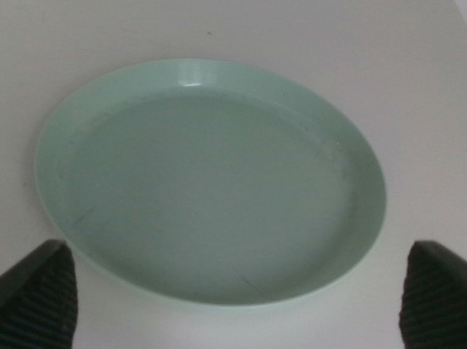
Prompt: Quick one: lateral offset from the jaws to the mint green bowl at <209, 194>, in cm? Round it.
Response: left by 1 centimeter

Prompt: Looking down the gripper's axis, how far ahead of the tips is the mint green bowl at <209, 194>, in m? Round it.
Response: 0.17 meters

